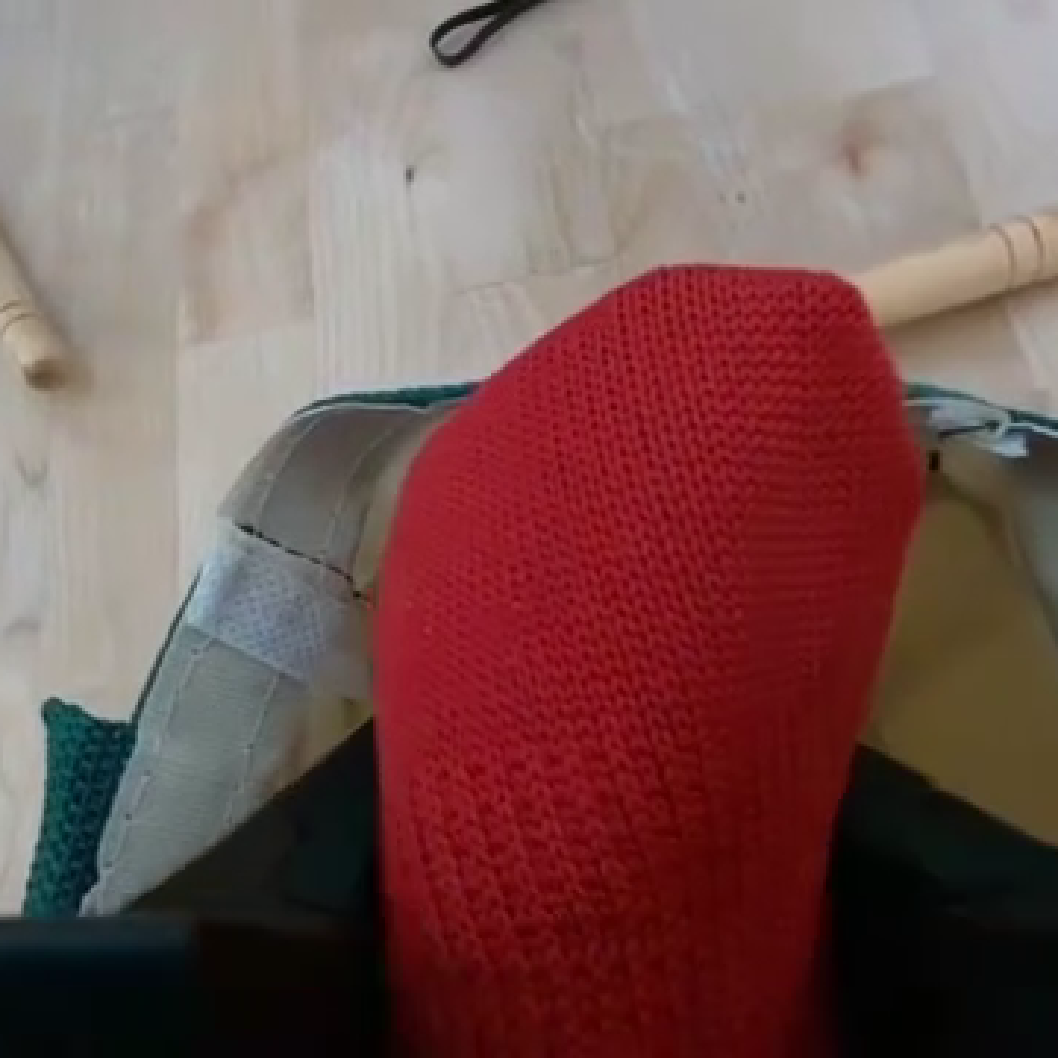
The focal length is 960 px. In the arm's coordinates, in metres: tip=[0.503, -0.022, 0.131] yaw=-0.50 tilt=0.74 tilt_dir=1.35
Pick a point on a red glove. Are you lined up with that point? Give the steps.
Red glove: pixel (630, 621)
Going straight down, the gripper lands at: (562, 704)
Gap right in the image ≈ 0.012 m
Gap up in the image ≈ -0.003 m
Image right, in the arm's axes = (cos(yaw), sin(yaw)) = (cos(-0.50), sin(-0.50)) = (0.878, -0.479)
Image up, in the arm's axes = (-sin(yaw), cos(yaw)) = (0.479, 0.878)
Move = gap right × image right + gap up × image up = 0.012 × (0.878, -0.479) + (-0.003) × (0.479, 0.878) = (0.009, -0.008) m
Goal = tip + move = (0.503, -0.022) + (0.009, -0.008) = (0.512, -0.030) m
Distance to move = √(0.009² + (-0.008)²) = 0.012 m
Lined up (within 0.02 m)? 0.012 < 0.02, so yes
